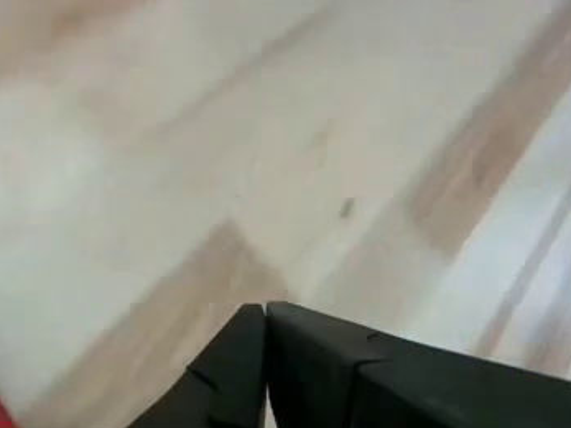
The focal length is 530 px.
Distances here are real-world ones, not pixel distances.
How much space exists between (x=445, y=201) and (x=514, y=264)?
0.207 ft

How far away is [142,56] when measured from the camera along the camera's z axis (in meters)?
0.222

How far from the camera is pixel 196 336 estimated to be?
19.9 cm

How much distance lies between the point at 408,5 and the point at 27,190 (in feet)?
0.860

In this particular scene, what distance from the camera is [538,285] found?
1.122 feet

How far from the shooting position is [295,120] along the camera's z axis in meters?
0.260

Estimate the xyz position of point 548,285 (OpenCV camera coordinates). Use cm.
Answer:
(15.9, 4.5, 34.8)

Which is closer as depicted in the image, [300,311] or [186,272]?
[300,311]

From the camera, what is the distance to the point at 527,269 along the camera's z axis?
1.113ft

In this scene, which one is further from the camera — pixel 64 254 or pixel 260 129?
pixel 260 129

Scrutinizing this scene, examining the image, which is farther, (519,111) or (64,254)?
(519,111)

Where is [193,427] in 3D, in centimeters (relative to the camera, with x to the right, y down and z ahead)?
(-1.1, 2.4, 5.9)

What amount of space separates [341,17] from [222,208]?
5.66 inches

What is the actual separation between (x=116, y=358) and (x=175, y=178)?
0.076 meters

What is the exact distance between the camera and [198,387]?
2.72 inches

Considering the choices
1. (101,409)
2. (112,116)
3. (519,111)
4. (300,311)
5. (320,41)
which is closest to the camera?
(300,311)

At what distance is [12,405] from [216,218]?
0.104 metres

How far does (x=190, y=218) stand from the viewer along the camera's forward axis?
0.703ft

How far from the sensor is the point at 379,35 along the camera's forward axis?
1.046 ft

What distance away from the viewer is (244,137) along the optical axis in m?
0.239

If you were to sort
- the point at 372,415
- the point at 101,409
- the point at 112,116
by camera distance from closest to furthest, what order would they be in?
the point at 372,415
the point at 101,409
the point at 112,116

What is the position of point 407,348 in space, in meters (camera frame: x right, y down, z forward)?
(0.016, 0.018, 0.072)

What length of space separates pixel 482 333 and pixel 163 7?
0.232m
